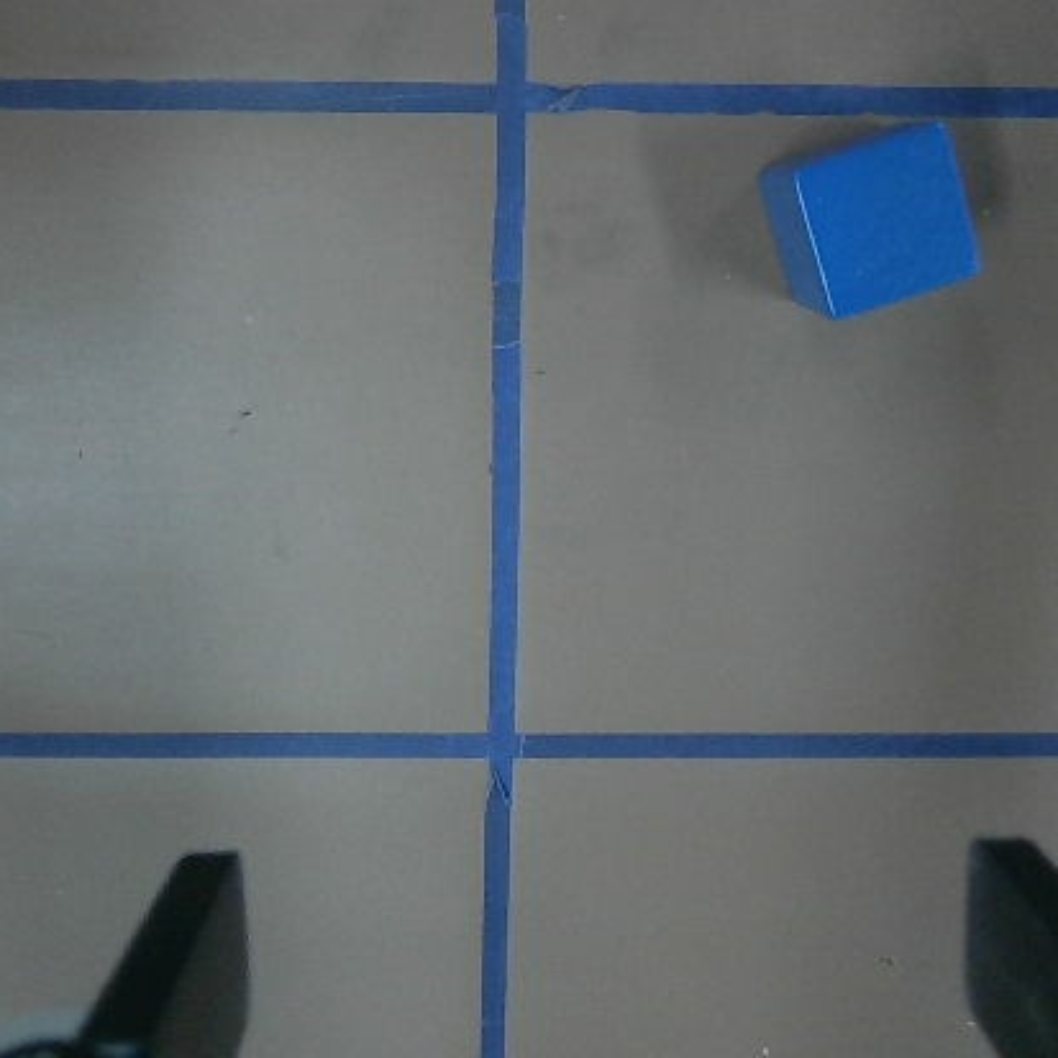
For this image, determine the depth of the blue block at (867, 216).
(A) 14.4in (B) 5.7in (C) 9.1in
Answer: (A) 14.4in
Looking at the blue block at (867, 216), how wide is it?
(A) 1.0in (B) 1.6in (C) 2.5in
Answer: (C) 2.5in
